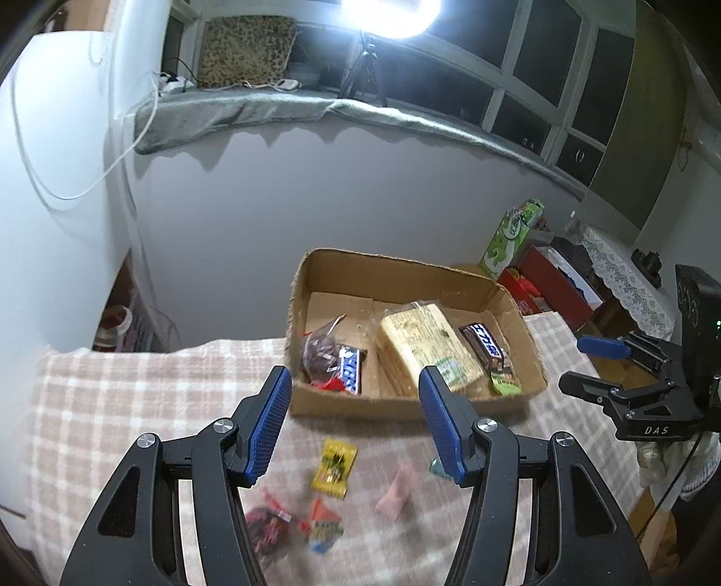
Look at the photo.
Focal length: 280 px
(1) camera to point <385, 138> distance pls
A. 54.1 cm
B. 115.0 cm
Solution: A
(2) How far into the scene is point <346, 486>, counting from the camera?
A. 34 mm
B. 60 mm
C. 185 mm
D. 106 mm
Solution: C
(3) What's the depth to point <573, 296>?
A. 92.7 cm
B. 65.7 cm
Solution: B
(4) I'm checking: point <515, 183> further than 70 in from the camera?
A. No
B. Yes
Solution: A
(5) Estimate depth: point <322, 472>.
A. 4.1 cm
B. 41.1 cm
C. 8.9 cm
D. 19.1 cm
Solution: D
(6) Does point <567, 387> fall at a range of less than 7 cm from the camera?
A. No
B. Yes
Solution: A
